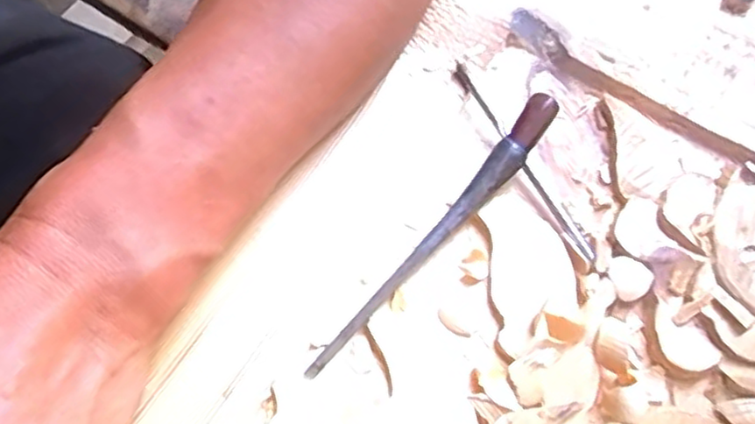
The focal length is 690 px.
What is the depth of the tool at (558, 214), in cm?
28.6
